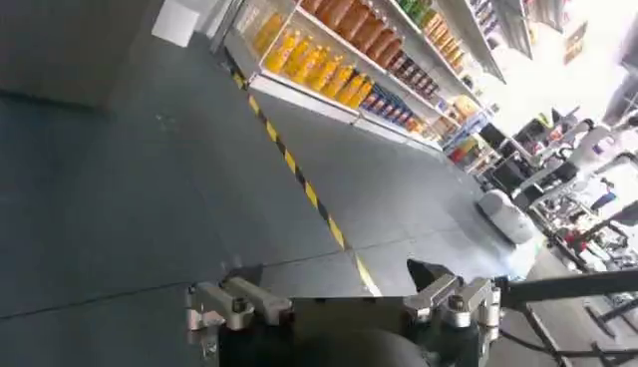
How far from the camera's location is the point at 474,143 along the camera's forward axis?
168.03 inches

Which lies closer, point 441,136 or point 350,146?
point 350,146

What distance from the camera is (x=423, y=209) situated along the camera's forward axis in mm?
2154

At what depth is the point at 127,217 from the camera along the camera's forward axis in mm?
680

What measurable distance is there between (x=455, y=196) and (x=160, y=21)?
2737 mm

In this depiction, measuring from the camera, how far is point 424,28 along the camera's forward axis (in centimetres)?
205.1

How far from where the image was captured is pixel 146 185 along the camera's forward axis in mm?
776

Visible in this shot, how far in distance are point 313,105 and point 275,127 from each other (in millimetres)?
505

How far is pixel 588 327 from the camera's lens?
2659 millimetres

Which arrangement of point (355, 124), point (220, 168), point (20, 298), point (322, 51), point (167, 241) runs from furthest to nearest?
point (355, 124) → point (322, 51) → point (220, 168) → point (167, 241) → point (20, 298)

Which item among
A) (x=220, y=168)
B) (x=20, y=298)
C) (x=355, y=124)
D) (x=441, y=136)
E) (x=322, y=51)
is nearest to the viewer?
(x=20, y=298)

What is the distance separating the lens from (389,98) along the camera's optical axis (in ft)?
8.291

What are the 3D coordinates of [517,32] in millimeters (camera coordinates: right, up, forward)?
(1627, 1311, 2724)

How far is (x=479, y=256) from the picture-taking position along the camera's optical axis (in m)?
2.244

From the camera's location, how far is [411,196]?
2171mm

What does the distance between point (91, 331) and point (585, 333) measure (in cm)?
315.0

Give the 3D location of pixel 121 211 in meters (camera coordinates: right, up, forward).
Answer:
(-0.419, -0.046, 0.681)

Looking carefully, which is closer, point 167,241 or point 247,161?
point 167,241

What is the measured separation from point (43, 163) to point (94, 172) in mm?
86

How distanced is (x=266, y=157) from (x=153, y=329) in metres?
0.803

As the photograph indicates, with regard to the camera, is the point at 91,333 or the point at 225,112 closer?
the point at 91,333

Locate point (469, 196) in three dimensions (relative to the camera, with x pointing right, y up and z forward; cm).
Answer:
(164.0, -7.9, 369.5)

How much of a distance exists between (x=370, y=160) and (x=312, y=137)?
55.1cm
